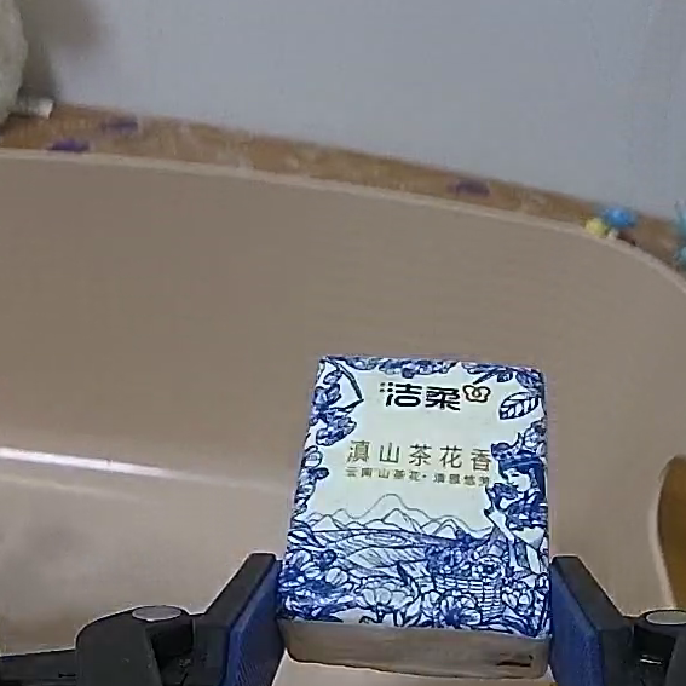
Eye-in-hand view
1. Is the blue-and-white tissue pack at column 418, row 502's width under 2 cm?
nope
